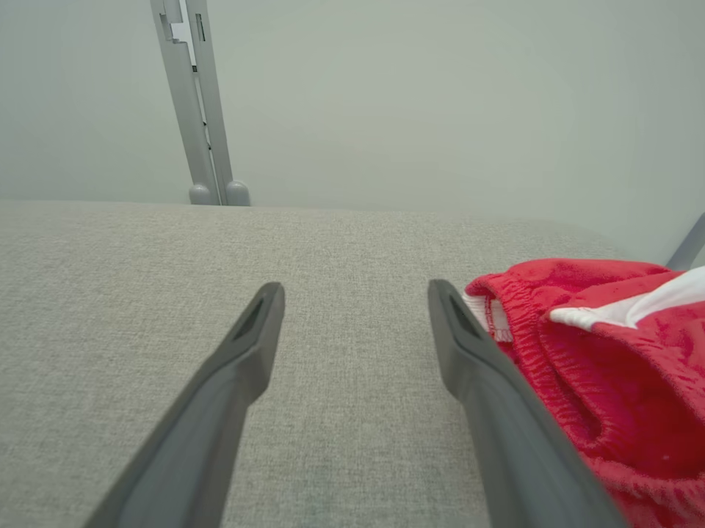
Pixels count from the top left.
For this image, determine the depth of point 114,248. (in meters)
The camera is separated from point 114,248 by 0.278 meters.
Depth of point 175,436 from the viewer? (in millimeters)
Point 175,436 is at a depth of 62 millimeters.
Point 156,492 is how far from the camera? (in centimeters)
From the lens, point 156,492 is about 5.4 centimeters away.
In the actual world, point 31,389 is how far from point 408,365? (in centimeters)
Between point 31,389 and point 408,365, the distance is 19.9 centimeters.
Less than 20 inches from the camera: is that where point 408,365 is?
yep
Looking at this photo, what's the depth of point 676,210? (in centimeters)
From the viewpoint of this photo, point 676,210 is 69.1 centimeters away.
